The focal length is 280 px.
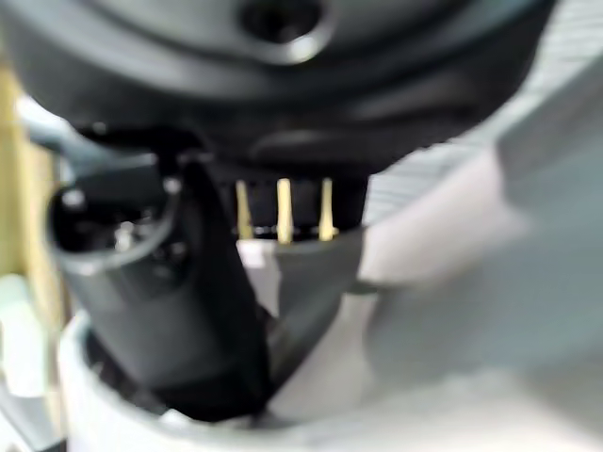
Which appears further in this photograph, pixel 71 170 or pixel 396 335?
pixel 396 335

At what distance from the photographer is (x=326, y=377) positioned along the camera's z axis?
0.279 feet

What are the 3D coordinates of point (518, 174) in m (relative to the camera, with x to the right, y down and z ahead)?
(0.106, -0.029, 0.138)

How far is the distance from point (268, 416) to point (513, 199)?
0.457ft

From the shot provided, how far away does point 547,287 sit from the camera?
94 mm

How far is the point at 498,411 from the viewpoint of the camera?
0.06 meters

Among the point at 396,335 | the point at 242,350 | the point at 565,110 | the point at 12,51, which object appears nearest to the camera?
the point at 12,51

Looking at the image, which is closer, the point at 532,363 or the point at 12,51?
the point at 12,51

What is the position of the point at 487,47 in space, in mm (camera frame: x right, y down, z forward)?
(29, -29, 44)

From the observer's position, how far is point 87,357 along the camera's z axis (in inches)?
2.81

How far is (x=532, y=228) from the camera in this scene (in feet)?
0.39

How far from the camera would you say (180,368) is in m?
0.06

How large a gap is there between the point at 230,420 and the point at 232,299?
1.54 inches

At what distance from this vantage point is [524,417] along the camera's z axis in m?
0.06

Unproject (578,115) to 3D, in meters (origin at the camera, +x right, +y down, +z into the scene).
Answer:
(0.136, -0.058, 0.137)

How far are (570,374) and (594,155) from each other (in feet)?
0.35

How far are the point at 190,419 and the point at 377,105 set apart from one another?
84 mm

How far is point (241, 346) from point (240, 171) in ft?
0.13

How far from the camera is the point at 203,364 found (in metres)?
0.06

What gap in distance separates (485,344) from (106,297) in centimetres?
9.8

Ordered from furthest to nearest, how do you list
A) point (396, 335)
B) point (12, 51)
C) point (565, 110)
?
point (565, 110) → point (396, 335) → point (12, 51)

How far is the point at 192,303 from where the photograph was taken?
2.13 inches

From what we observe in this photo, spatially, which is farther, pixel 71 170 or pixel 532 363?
pixel 532 363
